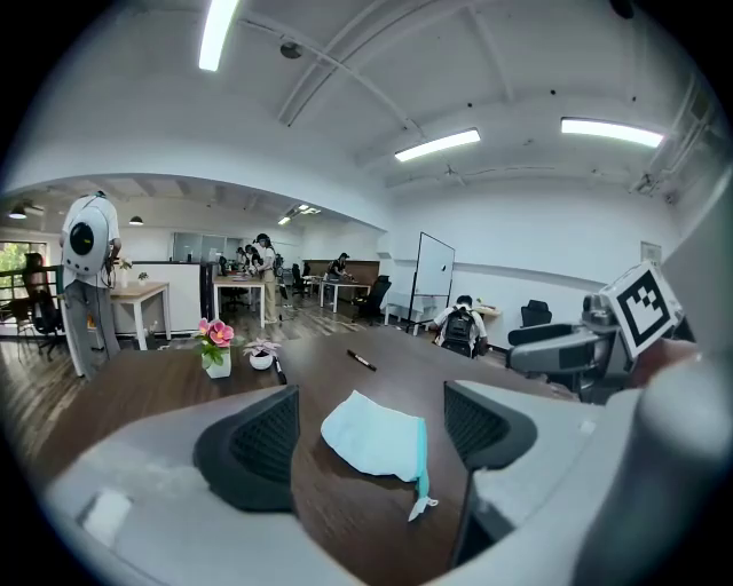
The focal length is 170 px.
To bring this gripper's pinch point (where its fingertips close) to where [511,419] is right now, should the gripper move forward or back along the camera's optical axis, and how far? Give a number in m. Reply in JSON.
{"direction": "back", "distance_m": 0.069}

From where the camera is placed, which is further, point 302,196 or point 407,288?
point 407,288

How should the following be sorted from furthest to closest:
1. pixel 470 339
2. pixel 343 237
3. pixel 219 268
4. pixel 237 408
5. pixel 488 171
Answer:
1. pixel 343 237
2. pixel 219 268
3. pixel 488 171
4. pixel 470 339
5. pixel 237 408

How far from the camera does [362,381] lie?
43.3 cm

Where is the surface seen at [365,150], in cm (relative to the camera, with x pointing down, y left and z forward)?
(-270.9, 9.7, 257.6)

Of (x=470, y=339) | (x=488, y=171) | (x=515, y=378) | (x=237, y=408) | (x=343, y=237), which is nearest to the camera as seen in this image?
(x=237, y=408)

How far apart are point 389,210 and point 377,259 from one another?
1.175 meters

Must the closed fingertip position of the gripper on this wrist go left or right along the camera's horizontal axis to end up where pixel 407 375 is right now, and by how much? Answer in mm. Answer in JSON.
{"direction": "right", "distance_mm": 98}

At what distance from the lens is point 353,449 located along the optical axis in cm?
21.0

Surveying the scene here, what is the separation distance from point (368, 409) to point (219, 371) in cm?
35.4

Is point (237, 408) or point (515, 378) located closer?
point (237, 408)

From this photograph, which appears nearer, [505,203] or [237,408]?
[237,408]

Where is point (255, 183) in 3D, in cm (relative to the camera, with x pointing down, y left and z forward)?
(-159.2, 159.1, 186.1)

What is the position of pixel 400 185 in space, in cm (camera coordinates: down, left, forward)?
(-237.4, -61.0, 322.3)

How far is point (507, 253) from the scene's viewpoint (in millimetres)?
2265

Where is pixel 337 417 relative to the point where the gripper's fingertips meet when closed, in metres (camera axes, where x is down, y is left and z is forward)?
(0.133, 0.061, 0.128)

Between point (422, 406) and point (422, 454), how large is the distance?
0.467 ft

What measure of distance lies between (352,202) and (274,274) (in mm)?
1894

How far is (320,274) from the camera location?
5106 millimetres

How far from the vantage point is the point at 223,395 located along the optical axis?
0.275 metres

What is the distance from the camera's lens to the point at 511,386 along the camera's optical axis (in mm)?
427

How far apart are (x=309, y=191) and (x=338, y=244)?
258.0 centimetres

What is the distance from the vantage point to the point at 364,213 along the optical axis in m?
3.181

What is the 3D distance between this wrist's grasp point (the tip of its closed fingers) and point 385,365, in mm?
453

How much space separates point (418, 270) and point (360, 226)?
289.5 cm

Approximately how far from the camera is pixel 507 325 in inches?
92.92

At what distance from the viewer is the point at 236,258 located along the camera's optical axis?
406.9cm
